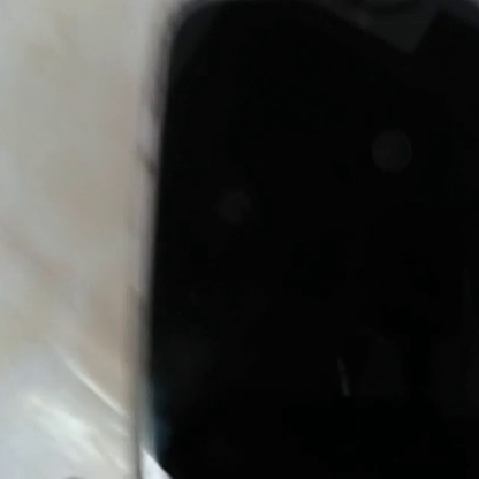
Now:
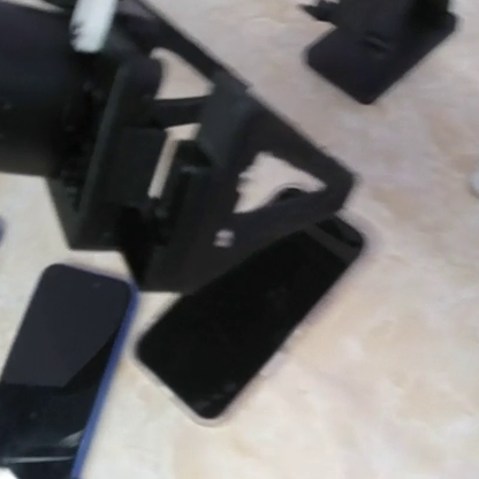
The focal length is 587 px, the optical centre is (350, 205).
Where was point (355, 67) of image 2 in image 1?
out of view
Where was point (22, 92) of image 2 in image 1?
moved
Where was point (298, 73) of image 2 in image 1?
out of view
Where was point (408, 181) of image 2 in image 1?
out of view
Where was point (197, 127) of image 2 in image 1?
moved
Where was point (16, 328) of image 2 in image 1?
out of view
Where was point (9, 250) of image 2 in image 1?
out of view
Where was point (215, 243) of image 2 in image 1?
out of view
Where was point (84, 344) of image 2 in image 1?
out of view
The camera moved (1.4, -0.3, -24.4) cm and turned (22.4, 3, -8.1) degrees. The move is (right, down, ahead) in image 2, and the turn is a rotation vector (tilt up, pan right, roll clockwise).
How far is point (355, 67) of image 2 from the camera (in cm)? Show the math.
Same point in image 1: out of view, so can't triangulate
Depth by eye ≈ 43.1 cm
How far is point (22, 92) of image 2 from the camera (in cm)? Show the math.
Same point in image 1: it moved, so can't triangulate
Depth by eye ≈ 15.7 cm
